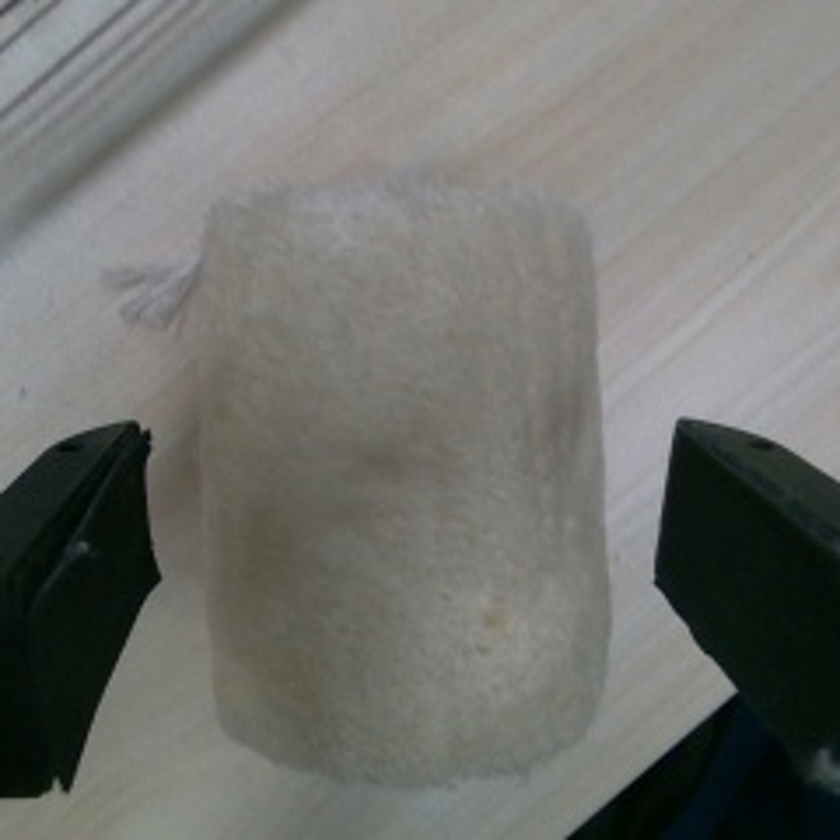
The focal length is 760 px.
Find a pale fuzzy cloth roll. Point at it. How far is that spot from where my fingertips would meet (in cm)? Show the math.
Where the fingertips would meet: at (397, 470), depth ≈ 11.4 cm
Pale fuzzy cloth roll: at (397, 474), depth ≈ 9.5 cm
Ahead = object depth - fingertip depth = 9.5 - 11.4 = -1.9 cm
Right of the fingertips ≈ -0.2 cm
Down from the fingertips ≈ -0.1 cm
Straight-line distance = sqrt(ahead^2 + right^2 + down^2) = sqrt((-1.9)^2 + (-0.2)^2 + (-0.1)^2) = 1.9 cm
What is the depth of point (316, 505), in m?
0.097
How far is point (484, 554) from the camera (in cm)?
9.6
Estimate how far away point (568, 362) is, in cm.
9.2
